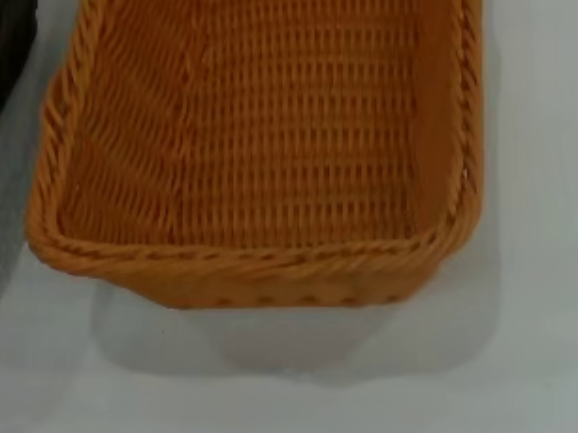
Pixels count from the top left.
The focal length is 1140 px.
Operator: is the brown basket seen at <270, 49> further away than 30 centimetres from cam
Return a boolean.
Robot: True
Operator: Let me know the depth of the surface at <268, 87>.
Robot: 60.6 centimetres
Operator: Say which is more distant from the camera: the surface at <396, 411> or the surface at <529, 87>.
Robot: The surface at <529, 87>
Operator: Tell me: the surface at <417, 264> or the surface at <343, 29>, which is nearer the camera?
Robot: The surface at <417, 264>
